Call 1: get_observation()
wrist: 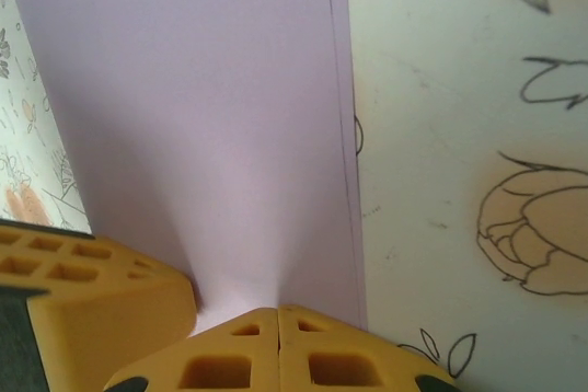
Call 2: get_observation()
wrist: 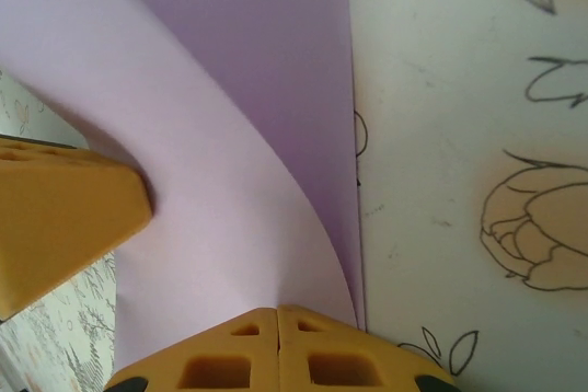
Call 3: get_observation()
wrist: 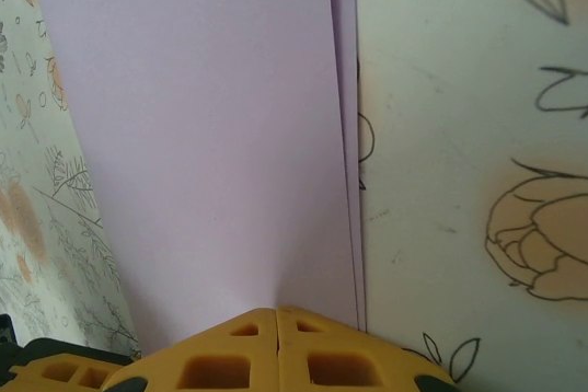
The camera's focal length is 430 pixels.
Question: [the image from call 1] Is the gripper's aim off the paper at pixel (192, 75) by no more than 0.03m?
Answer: no

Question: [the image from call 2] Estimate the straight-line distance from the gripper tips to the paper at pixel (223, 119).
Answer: roughly 0.047m

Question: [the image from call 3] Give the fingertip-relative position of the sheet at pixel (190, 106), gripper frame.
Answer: 0.020m to the left, 0.044m up, 0.020m forward

